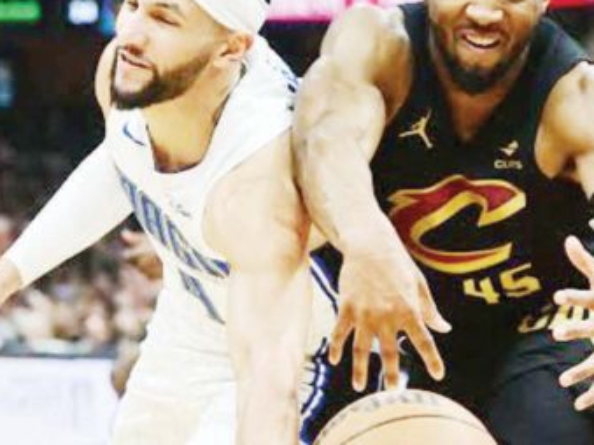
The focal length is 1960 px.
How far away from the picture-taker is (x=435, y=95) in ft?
13.4

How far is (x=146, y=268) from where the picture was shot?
625cm

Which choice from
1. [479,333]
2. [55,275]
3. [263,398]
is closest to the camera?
[263,398]

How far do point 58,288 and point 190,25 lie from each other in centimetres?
1374

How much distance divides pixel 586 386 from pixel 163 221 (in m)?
0.96

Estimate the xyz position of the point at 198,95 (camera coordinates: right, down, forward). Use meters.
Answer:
(-0.20, -0.26, 4.05)

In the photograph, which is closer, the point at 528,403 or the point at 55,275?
the point at 528,403

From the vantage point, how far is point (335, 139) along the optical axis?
3.84 metres

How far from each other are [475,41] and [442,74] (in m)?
0.19

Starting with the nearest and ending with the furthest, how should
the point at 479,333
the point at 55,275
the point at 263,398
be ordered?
1. the point at 263,398
2. the point at 479,333
3. the point at 55,275

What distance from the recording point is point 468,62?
12.9 ft

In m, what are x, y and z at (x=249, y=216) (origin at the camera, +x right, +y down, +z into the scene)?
(-0.09, -0.01, 3.81)

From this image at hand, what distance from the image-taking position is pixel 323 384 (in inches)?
168

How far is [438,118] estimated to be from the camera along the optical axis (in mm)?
4075

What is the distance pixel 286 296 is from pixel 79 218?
1.11 metres

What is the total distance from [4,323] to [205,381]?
10270 mm

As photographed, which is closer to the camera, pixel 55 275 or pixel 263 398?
pixel 263 398

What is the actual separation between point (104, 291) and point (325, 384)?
37.4 feet

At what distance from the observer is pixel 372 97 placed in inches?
158

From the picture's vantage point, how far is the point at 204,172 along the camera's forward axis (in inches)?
160

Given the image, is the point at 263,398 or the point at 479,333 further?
the point at 479,333

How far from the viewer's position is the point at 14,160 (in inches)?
900

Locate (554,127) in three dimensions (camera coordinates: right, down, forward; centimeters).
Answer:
(53, -20, 401)
